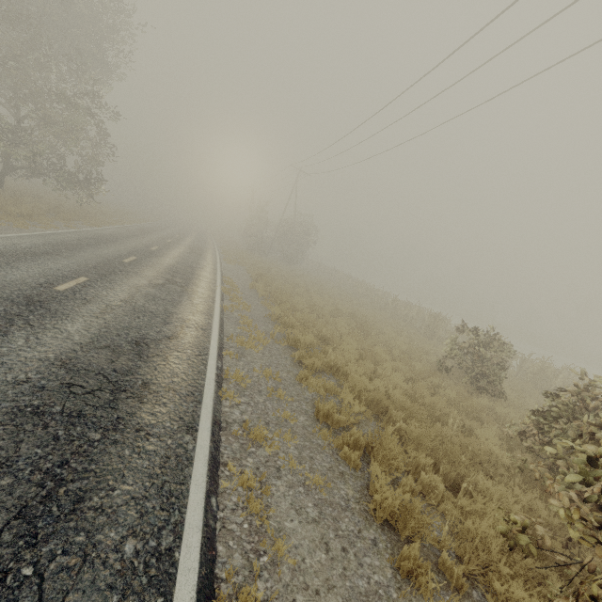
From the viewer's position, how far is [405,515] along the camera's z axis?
146 inches

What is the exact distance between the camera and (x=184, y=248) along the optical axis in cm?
2084

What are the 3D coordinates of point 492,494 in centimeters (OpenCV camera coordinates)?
(290, 293, 456)

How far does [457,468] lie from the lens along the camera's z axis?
17.1ft

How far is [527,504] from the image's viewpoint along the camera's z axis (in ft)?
15.2

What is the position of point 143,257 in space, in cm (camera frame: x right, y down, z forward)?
(-706, -196, 1349)

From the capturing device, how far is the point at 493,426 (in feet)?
24.7

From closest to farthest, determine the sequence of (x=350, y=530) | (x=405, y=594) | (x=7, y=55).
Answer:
(x=405, y=594) → (x=350, y=530) → (x=7, y=55)

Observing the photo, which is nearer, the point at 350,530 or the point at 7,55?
the point at 350,530

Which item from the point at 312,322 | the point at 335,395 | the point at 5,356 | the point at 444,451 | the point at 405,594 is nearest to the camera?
the point at 405,594

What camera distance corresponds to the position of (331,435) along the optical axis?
5.23 metres

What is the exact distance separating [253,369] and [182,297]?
4.31 meters

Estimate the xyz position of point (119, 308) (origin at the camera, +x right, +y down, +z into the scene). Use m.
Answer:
(-4.22, 0.19, 7.02)

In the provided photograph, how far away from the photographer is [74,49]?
52.5ft

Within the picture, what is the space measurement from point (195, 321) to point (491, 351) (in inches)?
384

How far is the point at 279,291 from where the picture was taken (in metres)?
15.1

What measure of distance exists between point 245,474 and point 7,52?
24.0m

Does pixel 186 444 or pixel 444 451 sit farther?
pixel 444 451

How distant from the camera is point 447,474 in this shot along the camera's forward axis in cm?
532

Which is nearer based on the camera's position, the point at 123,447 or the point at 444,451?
the point at 123,447

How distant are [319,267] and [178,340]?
3493cm
